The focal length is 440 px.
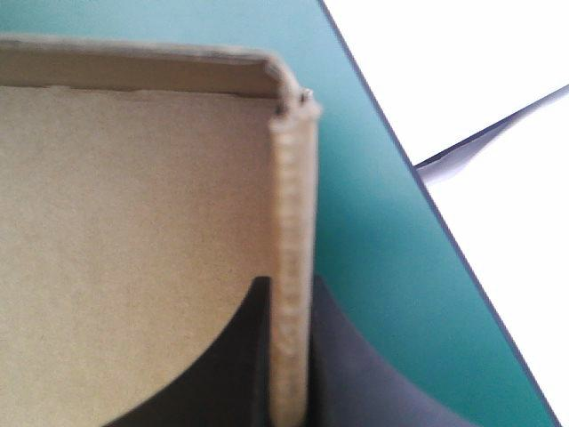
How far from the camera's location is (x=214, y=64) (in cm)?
16.0

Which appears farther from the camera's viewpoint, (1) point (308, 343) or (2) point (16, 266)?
(2) point (16, 266)

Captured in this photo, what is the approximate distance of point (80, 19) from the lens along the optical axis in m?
0.179

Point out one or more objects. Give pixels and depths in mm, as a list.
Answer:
- brown box (133, 222): 168 mm

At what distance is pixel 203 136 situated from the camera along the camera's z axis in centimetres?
16.4

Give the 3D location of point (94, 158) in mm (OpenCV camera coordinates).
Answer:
(-70, -13, 165)

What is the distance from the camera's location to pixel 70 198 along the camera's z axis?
0.166m

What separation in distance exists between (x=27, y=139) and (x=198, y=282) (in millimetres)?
82

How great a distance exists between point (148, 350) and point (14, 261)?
2.40 inches

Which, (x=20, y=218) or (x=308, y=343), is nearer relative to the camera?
(x=308, y=343)

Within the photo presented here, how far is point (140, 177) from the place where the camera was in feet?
0.543

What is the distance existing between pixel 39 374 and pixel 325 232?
127 mm

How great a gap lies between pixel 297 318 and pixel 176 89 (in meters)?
0.102

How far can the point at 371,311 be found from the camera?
18.9 cm

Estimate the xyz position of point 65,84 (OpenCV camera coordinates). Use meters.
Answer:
(-0.079, -0.039, 0.162)

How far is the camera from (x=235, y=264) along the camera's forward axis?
172 millimetres

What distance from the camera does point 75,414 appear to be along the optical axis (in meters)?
0.178
